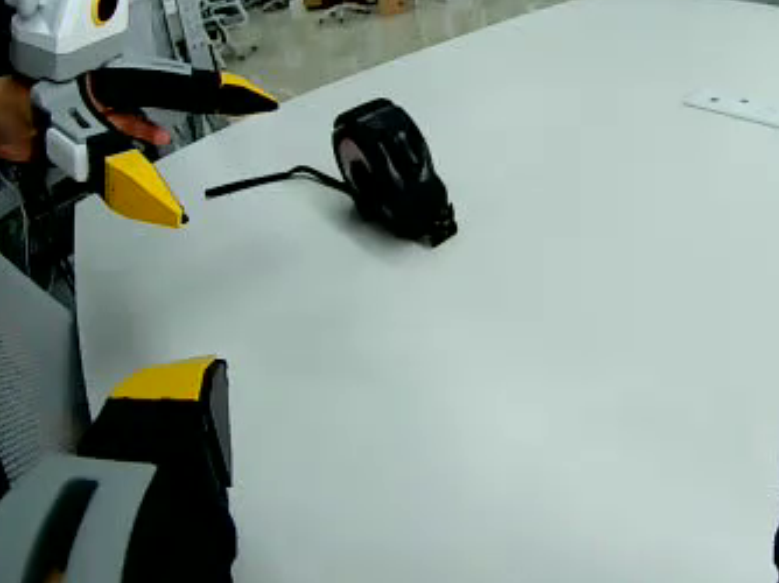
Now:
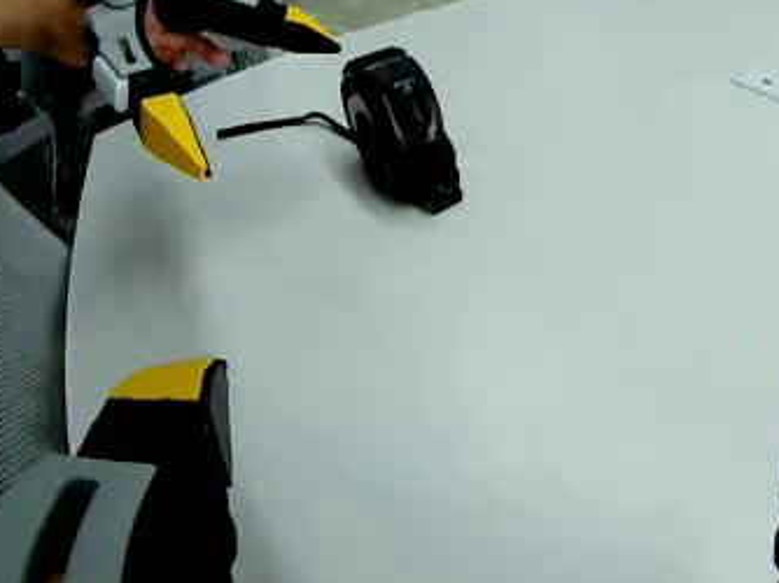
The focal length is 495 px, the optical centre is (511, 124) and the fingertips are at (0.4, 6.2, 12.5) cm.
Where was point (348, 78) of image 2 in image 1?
[340, 130]
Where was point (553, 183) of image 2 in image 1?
[536, 209]
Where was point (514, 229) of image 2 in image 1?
[504, 258]
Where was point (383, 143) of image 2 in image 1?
[381, 186]
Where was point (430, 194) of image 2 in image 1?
[427, 229]
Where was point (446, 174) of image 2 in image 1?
[440, 209]
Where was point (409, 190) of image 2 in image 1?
[408, 226]
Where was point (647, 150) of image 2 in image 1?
[617, 171]
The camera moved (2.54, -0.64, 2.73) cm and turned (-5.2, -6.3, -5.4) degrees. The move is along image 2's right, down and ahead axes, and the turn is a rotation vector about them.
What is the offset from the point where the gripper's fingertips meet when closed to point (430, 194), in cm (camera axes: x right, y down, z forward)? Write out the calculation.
Same point in image 1: (427, 229)
Lens distortion: small
Without the rotation = (427, 229) rotated by (5.2, 6.3, 5.4) degrees = (476, 176)
Shift in x = 476 - 430 = 46 px
Pixels from centre = 476 - 511 = -35 px
Depth = (focal length * move right - pixels from centre * move ahead) / shift = (495 * 2.54 - (-35) * 2.73) / 46 = (1257.3 - (-95.55)) / 46 = 1352.85 / 46 = 29.4 cm
Right of the camera: about -5.0 cm
Down from the camera: about 4.2 cm
Offset = (right, down, depth) - fingertips = (-5.0, 4.2, 29.4) - (0.4, 6.2, 12.5) = (-5.4, -2.0, 16.9) cm
Between the fingers? no
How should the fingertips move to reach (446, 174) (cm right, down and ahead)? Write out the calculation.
Same point in image 1: (440, 209)
Lens distortion: small
Without the rotation = (440, 209) rotated by (5.2, 6.3, 5.4) degrees = (490, 158)
Shift in x = 490 - 446 = 44 px
Pixels from centre = 490 - 511 = -21 px
Depth = (focal length * move right - pixels from centre * move ahead) / shift = (495 * 2.54 - (-21) * 2.73) / 44 = (1257.3 - (-57.33)) / 44 = 1314.63 / 44 = 29.9 cm
Right of the camera = (x - centre x) * depth / focal length = (446 - 511) * 29.9 / 495 = -3.9 cm
Down from the camera = (y - centre y) * depth / focal length = (174 - 124) * 29.9 / 495 = 3.0 cm
Offset = (right, down, depth) - fingertips = (-3.9, 3.0, 29.9) - (0.4, 6.2, 12.5) = (-4.3, -3.2, 17.4) cm
Between the fingers? no
